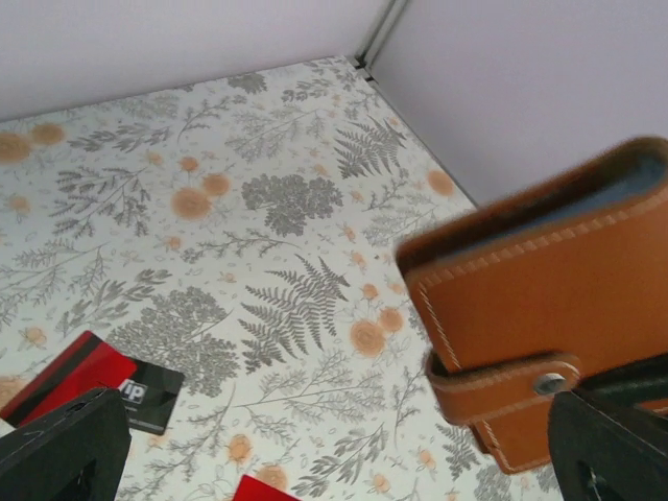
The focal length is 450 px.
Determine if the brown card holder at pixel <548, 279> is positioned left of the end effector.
no
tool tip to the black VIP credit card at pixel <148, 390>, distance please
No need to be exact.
approx. 34 cm
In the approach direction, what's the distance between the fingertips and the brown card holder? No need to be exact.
approx. 3 cm
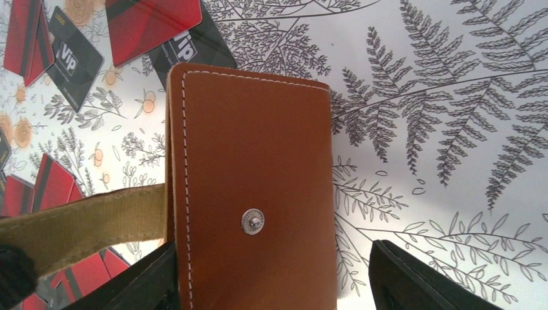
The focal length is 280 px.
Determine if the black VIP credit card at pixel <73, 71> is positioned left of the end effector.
yes
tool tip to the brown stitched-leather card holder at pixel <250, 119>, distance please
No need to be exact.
approx. 5 cm
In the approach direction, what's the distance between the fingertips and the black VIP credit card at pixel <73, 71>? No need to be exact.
approx. 16 cm
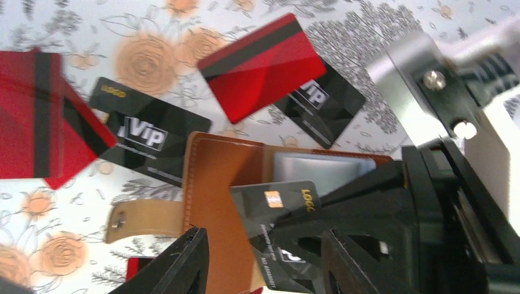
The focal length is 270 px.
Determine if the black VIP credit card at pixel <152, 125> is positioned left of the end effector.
yes
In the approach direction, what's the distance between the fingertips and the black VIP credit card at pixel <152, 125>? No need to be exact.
approx. 11 cm
